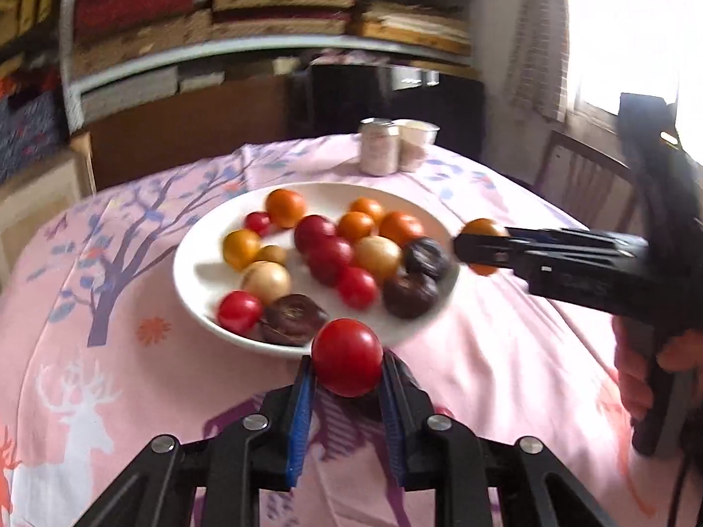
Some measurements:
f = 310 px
estimated width of the red tomato near 346,356:
2.7 cm
camera proximity the red tomato near 346,356 vs the wooden chair near 583,172:
the red tomato
measured distance the wooden chair near 583,172 to the white bowl near 191,281:
102.9 cm
